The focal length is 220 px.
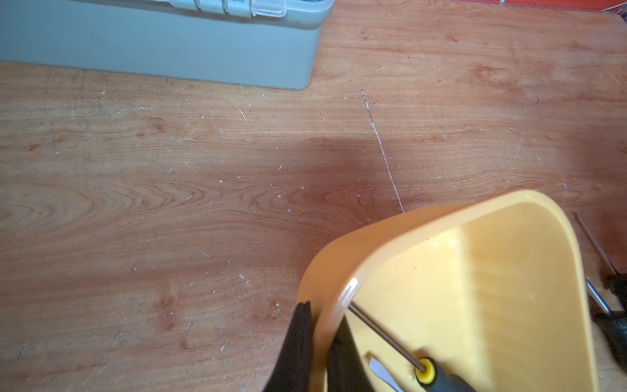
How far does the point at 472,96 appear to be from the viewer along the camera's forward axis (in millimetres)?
313

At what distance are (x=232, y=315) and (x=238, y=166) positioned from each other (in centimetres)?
13.7

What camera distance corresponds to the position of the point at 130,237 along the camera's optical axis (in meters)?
0.205

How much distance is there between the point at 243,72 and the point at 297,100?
0.224 ft

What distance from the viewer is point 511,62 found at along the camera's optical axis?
34.7 centimetres

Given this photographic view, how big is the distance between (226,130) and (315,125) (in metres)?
0.103

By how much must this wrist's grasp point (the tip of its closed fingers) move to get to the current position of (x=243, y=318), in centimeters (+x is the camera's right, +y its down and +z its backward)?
(-6.4, 5.6, -10.0)

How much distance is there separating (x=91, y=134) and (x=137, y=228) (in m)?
0.114

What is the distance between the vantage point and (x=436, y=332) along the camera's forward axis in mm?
169

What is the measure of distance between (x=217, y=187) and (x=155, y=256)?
8.0 cm

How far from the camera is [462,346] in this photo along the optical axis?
0.175 metres

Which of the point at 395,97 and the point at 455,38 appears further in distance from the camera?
the point at 455,38

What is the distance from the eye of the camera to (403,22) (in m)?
0.346

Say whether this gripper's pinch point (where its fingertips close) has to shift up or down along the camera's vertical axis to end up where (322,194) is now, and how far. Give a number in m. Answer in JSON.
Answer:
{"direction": "up", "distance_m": 0.046}

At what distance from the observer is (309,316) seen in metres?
0.083

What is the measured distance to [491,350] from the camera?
17.4cm

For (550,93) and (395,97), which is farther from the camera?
(550,93)

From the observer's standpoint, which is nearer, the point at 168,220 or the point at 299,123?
the point at 168,220

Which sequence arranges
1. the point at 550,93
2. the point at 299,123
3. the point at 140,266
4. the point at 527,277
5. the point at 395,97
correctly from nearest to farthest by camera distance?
the point at 527,277
the point at 140,266
the point at 299,123
the point at 395,97
the point at 550,93

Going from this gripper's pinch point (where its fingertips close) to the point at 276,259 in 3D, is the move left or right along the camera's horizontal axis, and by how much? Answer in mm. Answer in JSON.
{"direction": "left", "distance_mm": 38}

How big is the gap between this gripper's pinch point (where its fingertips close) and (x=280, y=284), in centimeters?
12.2

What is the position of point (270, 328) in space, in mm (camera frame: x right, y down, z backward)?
(-40, 115, -196)

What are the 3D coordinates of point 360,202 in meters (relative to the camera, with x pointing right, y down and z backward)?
(0.050, 0.012, -0.243)

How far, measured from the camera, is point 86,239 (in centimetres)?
20.0

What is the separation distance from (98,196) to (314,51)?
0.252 meters

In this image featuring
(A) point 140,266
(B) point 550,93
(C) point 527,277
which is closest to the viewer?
(C) point 527,277

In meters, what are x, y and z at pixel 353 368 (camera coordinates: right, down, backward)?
(0.011, 0.047, -0.062)
